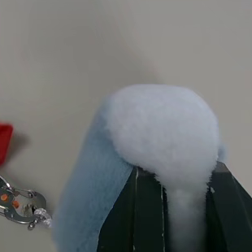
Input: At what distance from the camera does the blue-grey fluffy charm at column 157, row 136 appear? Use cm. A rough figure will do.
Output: 8 centimeters.
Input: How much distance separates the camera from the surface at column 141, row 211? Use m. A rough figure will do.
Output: 0.07 meters.
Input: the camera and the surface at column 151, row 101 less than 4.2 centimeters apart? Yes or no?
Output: No.
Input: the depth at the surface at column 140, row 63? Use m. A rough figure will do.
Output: 0.21 meters.
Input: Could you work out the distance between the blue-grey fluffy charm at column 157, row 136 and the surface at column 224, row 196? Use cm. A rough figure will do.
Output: 2 centimeters.
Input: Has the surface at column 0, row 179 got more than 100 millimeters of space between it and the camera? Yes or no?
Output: Yes.
